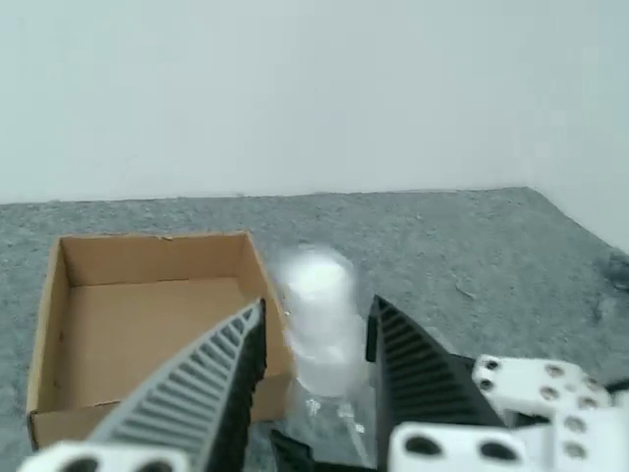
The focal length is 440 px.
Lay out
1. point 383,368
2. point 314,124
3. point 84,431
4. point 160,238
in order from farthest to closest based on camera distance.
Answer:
point 314,124 → point 160,238 → point 84,431 → point 383,368

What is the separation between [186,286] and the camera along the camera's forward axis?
0.44m

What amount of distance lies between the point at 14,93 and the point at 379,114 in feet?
1.45

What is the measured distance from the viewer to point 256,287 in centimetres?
41.9

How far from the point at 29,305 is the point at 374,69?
47.7 centimetres

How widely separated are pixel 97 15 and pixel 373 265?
397 millimetres

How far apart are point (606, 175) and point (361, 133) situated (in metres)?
0.42

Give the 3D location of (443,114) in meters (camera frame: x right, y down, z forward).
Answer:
(0.195, -0.188, 0.668)

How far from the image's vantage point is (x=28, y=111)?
18.73 inches

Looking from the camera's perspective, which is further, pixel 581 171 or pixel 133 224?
pixel 581 171

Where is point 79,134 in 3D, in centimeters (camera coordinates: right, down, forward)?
(-27.1, -12.2, 51.3)

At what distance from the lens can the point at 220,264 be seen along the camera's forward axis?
45.5cm

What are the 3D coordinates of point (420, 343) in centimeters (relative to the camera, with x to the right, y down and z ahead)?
(2.5, 2.4, 10.3)

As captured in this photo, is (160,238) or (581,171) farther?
(581,171)

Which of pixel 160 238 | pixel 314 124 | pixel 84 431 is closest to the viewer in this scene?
pixel 84 431

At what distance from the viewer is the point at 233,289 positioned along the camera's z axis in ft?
1.49

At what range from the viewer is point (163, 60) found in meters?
0.49

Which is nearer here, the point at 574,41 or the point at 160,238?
the point at 160,238

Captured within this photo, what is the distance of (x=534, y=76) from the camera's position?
0.68 metres

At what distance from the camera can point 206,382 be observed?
92 millimetres

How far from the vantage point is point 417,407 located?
8.5 centimetres

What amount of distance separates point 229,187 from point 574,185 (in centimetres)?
58.5

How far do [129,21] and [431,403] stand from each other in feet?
1.64
